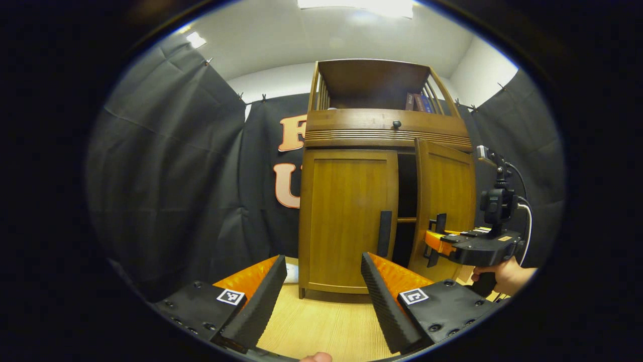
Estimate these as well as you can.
Q: I'm checking: the spot at pixel (x=213, y=102) further than 40 cm from the camera? True or false?
A: True
Q: Is the spot at pixel (x=256, y=244) less than 44 cm from the camera? True or false?
A: False
Q: As seen in the photo, which lies farther from the camera: the spot at pixel (x=273, y=244) or the spot at pixel (x=372, y=243)? Answer in a sentence.
A: It would be the spot at pixel (x=273, y=244).
Q: Going by depth from the camera, is the spot at pixel (x=349, y=137) the nearer one relative to the spot at pixel (x=259, y=159)? True or false?
A: True
Q: What's the depth of the spot at pixel (x=379, y=205) in this frame? A rough figure will do. Tell me briefly.
A: Maybe 42 cm.
